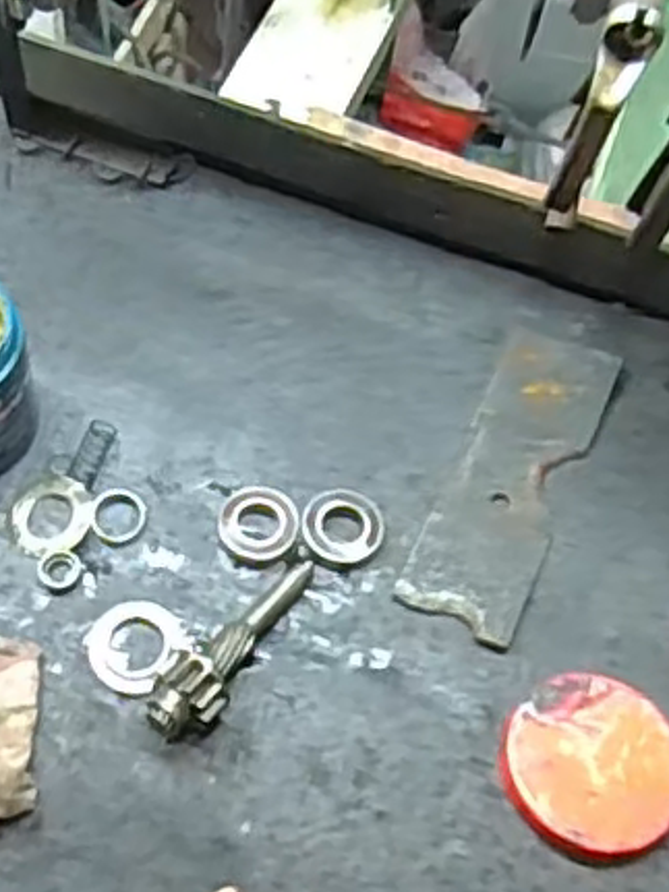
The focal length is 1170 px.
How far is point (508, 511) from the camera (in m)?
0.693
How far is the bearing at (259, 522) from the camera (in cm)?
67.9
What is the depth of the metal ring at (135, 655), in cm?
64.1
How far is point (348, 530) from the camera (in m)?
0.675
